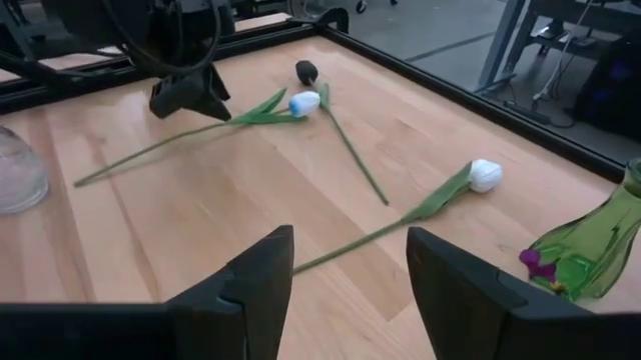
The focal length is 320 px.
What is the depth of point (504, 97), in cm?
225.4
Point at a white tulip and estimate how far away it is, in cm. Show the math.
Location: (305, 100)
Edges: (289, 108), (320, 98)
Apparent span = √((320 − 289)² + (108 − 98)²) = 33 px
Physical span ≈ 4.8 cm
Depth = focal length × physical span / apparent span = 320 × 4.8 / 33 = 46.5 cm
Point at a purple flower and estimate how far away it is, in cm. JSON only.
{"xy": [531, 256], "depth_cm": 29.7}
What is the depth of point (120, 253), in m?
0.308
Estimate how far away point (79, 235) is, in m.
0.321
